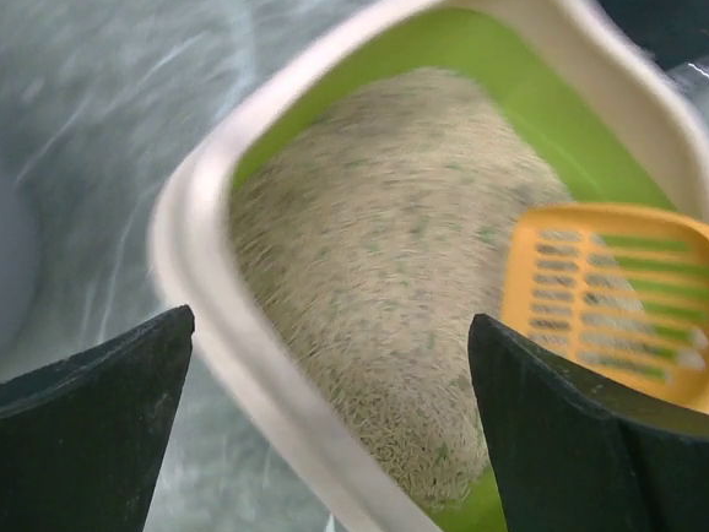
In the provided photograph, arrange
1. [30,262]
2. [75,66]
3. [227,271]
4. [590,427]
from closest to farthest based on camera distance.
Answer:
[590,427], [227,271], [30,262], [75,66]

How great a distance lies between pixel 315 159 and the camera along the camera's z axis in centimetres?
32.4

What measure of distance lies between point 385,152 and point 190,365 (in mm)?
197

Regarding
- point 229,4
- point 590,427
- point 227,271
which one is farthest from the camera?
point 229,4

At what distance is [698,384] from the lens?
0.755ft

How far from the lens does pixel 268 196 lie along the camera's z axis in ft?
1.029

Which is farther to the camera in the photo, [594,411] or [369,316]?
[369,316]

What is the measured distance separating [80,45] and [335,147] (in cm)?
19.6

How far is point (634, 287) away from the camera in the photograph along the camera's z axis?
248 mm

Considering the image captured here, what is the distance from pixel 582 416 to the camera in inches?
3.02

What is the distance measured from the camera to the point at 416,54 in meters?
0.332

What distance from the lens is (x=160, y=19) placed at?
1.134 feet

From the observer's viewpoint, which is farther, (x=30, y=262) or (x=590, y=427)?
(x=30, y=262)

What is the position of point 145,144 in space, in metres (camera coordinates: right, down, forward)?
(-0.147, -0.086, 0.333)

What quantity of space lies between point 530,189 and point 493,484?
8.30 inches

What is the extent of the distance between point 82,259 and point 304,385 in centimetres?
20.3

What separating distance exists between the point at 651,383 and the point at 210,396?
0.260 m

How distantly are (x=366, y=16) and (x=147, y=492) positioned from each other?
203mm

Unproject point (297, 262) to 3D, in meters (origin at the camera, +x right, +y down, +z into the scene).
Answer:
(-0.038, -0.002, 0.320)

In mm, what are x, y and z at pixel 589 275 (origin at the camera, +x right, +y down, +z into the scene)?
(125, 5, 255)

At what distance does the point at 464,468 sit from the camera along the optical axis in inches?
13.06

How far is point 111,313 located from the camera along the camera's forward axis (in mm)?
315

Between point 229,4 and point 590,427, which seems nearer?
point 590,427
